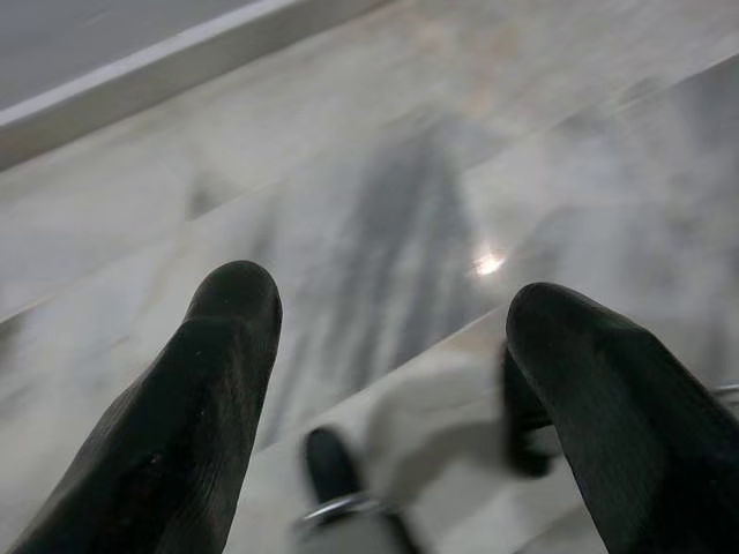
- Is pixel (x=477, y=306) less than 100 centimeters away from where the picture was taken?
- yes
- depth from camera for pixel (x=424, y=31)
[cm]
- approximately 77.6 centimeters
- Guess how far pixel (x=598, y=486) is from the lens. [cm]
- approximately 7.2 centimeters
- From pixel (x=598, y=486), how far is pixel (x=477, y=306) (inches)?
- approximately 23.7 inches
